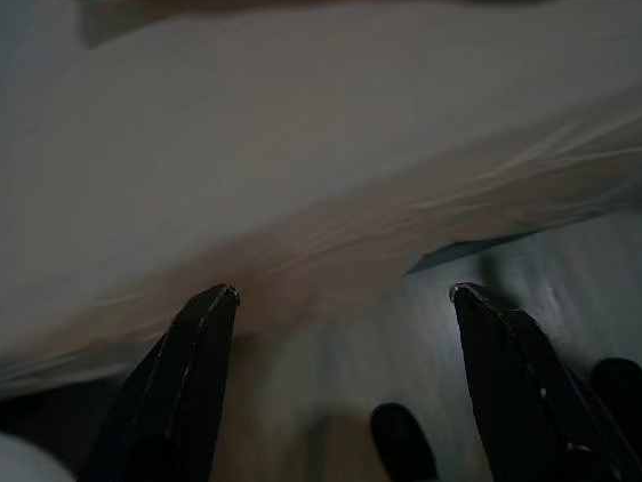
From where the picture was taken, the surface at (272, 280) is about 31 centimetres away.
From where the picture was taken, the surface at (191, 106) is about 29 centimetres away.
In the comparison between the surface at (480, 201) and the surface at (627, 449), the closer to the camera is the surface at (627, 449).
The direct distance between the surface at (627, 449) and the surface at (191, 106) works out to 28 centimetres.
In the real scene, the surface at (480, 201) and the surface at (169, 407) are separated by 24 centimetres, point to point.
